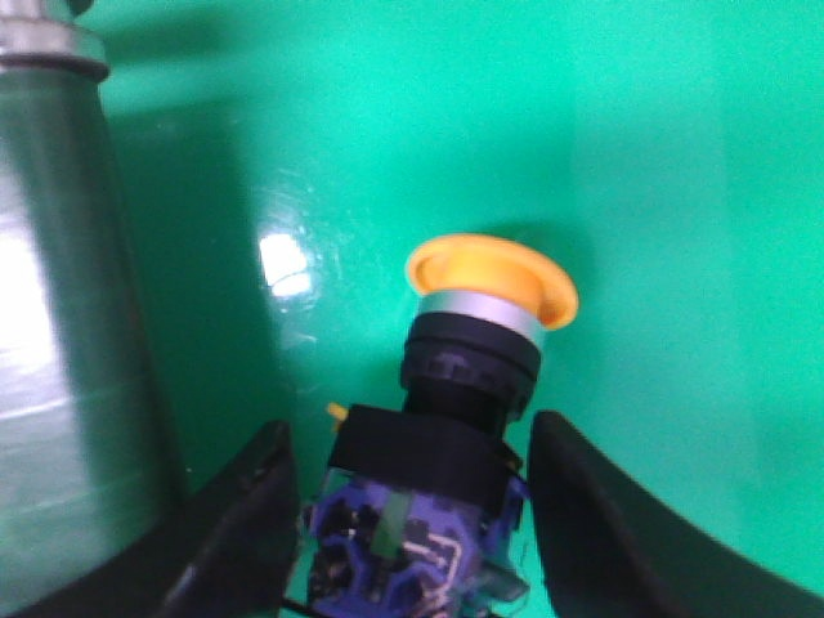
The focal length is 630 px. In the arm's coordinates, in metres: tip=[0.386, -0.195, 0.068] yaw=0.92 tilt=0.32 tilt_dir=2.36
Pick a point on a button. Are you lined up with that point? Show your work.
Button: at (470, 374)
Going straight down, the gripper lands at: (424, 468)
Offset right in the image ≈ 0.009 m
Offset up in the image ≈ 0.017 m
Image right, in the arm's axes = (cos(yaw), sin(yaw)) = (cos(0.92), sin(0.92)) = (0.606, 0.796)
Image up, in the arm's axes = (-sin(yaw), cos(yaw)) = (-0.796, 0.606)
Move = offset right × image right + offset up × image up = 0.009 × (0.606, 0.796) + 0.017 × (-0.796, 0.606) = (-0.008, 0.017) m
New position = tip + move = (0.386, -0.195) + (-0.008, 0.017) = (0.378, -0.178) m
Length of the move = √((-0.008)² + 0.017²) = 0.019 m
Lined up (within 0.02 m)? 0.019 < 0.02, so yes
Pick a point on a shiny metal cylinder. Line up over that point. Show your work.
Shiny metal cylinder: at (65, 323)
Going straight down, the gripper lands at: (424, 468)
Offset right in the image ≈ -0.057 m
Offset up in the image ≈ 0.029 m
Image right, in the arm's axes = (cos(yaw), sin(yaw)) = (cos(0.92), sin(0.92)) = (0.606, 0.796)
Image up, in the arm's axes = (-sin(yaw), cos(yaw)) = (-0.796, 0.606)
Move = offset right × image right + offset up × image up = -0.057 × (0.606, 0.796) + 0.029 × (-0.796, 0.606) = (-0.058, -0.028) m
New position = tip + move = (0.386, -0.195) + (-0.058, -0.028) = (0.328, -0.223) m
Length of the move = √((-0.058)² + (-0.028)²) = 0.064 m
Already lined up (within 0.02 m)? 0.064 ≥ 0.02, so no
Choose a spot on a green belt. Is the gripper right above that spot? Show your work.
Green belt: at (644, 155)
Going straight down, the gripper lands at: (424, 468)
Offset right in the image ≈ 0.063 m
Offset up in the image ≈ 0.066 m
Image right, in the arm's axes = (cos(yaw), sin(yaw)) = (cos(0.92), sin(0.92)) = (0.606, 0.796)
Image up, in the arm's axes = (-sin(yaw), cos(yaw)) = (-0.796, 0.606)
Move = offset right × image right + offset up × image up = 0.063 × (0.606, 0.796) + 0.066 × (-0.796, 0.606) = (-0.014, 0.090) m
New position = tip + move = (0.386, -0.195) + (-0.014, 0.090) = (0.372, -0.105) m
Length of the move = √((-0.014)² + 0.090²) = 0.091 m
Lined up (within 0.02 m)? 0.091 ≥ 0.02, so no
